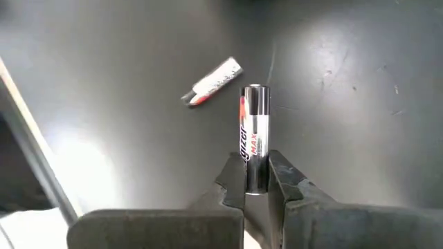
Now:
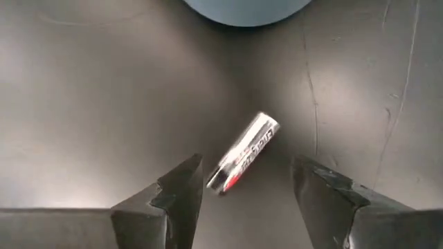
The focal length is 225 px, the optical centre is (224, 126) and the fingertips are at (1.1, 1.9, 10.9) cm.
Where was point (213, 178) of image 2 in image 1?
[187, 94]
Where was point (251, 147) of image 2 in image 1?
[218, 80]
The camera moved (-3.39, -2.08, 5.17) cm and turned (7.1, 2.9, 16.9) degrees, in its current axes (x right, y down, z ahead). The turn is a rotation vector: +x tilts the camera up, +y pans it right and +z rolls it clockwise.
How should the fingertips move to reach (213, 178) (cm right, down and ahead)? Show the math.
Match in image 1: (187, 94)
Lens distortion: small
Without the rotation = (187, 94) rotated by (-7.1, -2.9, -16.9) degrees = (172, 135)
Shift in y = 135 - 178 = -43 px
Pixels from centre = 135 - 126 = 9 px
Depth = (focal length * move down - pixels from centre * move ahead) / shift = (225 * (-2.08) - 9 * 5.17) / (-43) = (-468 - 46.53) / (-43) = -514.53 / (-43) = 12.0 cm
Right of the camera = (x - centre x) * depth / focal length = (213 - 224) * 12.0 / 225 = -0.6 cm
Down from the camera = (y - centre y) * depth / focal length = (178 - 126) * 12.0 / 225 = 2.8 cm
From the fingertips = (right, down, depth) - fingertips = (-0.6, 2.8, 12.0) - (1.1, 1.9, 10.9) = (-1.7, 0.9, 1.1) cm
Between the fingers? maybe
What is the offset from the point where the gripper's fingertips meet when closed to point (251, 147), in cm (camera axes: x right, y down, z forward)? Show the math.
Match in image 1: (218, 80)
Lens distortion: small
Without the rotation = (218, 80) rotated by (-7.1, -2.9, -16.9) degrees = (198, 113)
Shift in x = 198 - 251 = -53 px
Pixels from centre = 198 - 224 = -26 px
Depth = (focal length * move right - pixels from centre * move ahead) / shift = (225 * (-3.39) - (-26) * 5.17) / (-53) = (-762.75 - (-134.42)) / (-53) = -628.33 / (-53) = 11.9 cm
Right of the camera = (x - centre x) * depth / focal length = (251 - 224) * 11.9 / 225 = 1.4 cm
Down from the camera = (y - centre y) * depth / focal length = (147 - 126) * 11.9 / 225 = 1.1 cm
From the fingertips = (right, down, depth) - fingertips = (1.4, 1.1, 11.9) - (1.1, 1.9, 10.9) = (0.3, -0.8, 1.0) cm
Between the fingers? maybe
